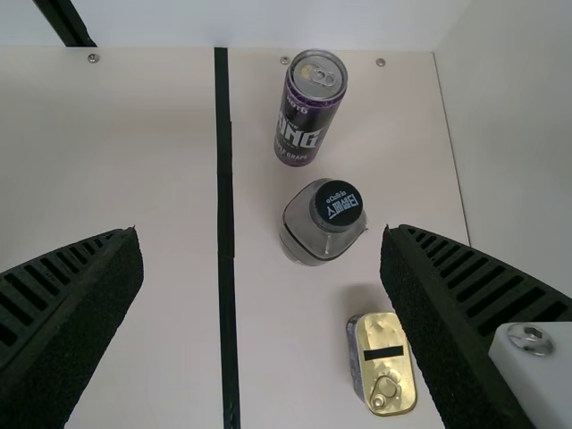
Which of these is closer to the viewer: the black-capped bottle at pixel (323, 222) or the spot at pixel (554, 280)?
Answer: black-capped bottle at pixel (323, 222)
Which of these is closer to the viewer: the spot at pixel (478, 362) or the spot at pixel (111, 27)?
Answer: spot at pixel (478, 362)
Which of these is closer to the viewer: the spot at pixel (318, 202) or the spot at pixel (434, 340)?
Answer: spot at pixel (434, 340)
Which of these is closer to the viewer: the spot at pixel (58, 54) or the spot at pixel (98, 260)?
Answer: spot at pixel (98, 260)
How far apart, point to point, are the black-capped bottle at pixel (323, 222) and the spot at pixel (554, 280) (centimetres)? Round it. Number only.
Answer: 25
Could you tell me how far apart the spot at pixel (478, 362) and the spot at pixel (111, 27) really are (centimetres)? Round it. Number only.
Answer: 52
